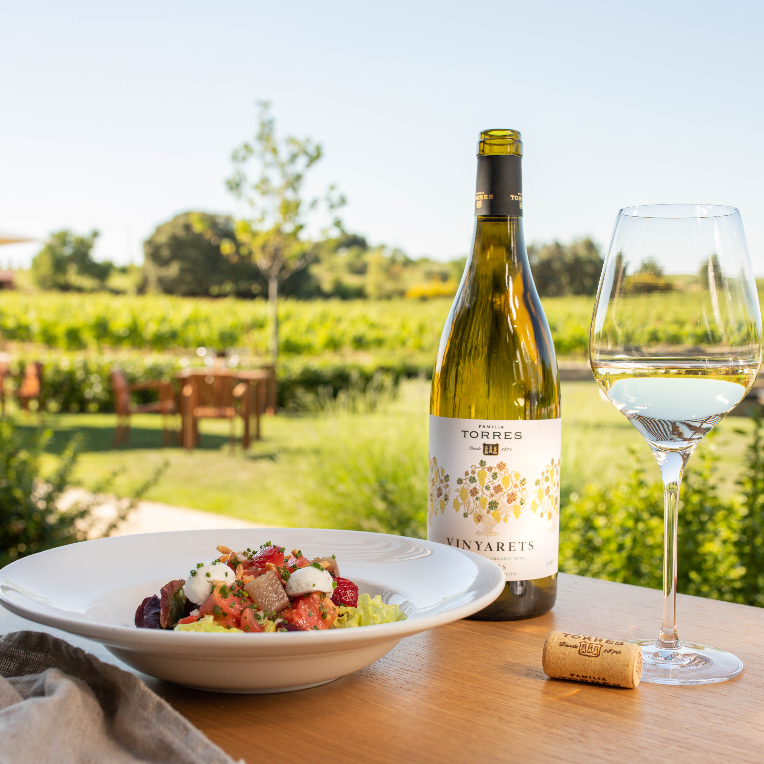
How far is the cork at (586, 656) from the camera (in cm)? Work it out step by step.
Endpoints: (542, 652), (642, 667)
Real span ≈ 10.0 cm
Span in pixels = √((642 - 542)² + (667 - 652)²) = 101 px
Focal length ≈ 780 px
Distance from the camera = focal length × real span / span in pixels = 780 × 10.0 / 101 = 77.2 cm
